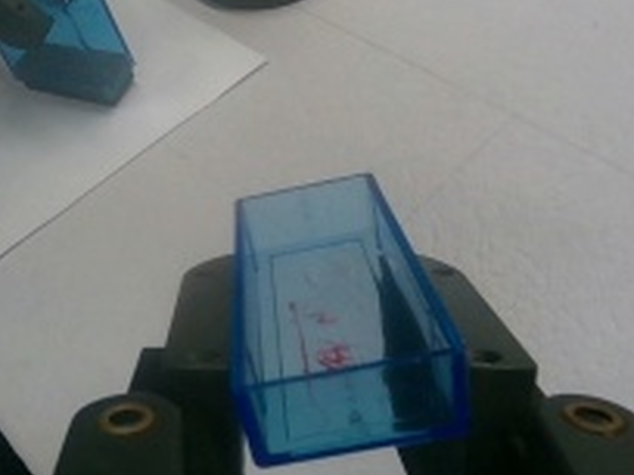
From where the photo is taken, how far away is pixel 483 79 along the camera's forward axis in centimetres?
26.5

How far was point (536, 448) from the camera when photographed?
0.072 metres

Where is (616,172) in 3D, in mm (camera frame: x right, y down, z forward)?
(99, -21, 235)

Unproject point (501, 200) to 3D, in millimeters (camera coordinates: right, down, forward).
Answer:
(61, -12, 231)

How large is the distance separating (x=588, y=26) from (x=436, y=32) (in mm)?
58

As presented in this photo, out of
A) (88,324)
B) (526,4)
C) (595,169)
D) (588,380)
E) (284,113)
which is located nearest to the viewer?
(588,380)

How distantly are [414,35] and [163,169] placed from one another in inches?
4.61

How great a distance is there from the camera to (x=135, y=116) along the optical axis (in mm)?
268

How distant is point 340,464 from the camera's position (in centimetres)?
18.2

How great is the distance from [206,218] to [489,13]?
14.8cm

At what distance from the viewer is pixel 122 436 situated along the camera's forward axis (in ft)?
0.216

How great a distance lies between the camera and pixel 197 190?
24.3 cm

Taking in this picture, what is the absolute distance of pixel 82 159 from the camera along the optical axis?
0.257 meters

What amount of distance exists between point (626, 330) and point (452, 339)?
145 mm

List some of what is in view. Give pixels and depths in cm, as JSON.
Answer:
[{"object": "stamp", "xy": [63, 41], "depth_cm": 25.4}]

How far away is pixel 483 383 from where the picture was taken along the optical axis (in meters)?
0.076

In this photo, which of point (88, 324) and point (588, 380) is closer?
point (588, 380)

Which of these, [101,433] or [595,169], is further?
[595,169]
